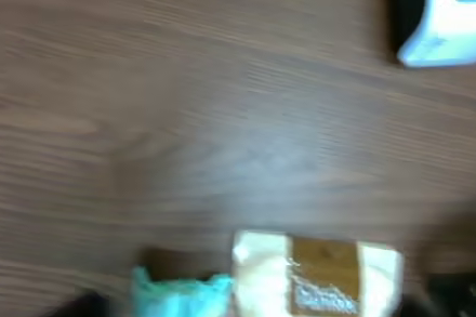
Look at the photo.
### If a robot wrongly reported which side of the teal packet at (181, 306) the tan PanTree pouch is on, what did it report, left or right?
Left.

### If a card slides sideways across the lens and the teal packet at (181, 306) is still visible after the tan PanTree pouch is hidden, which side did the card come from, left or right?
Right.

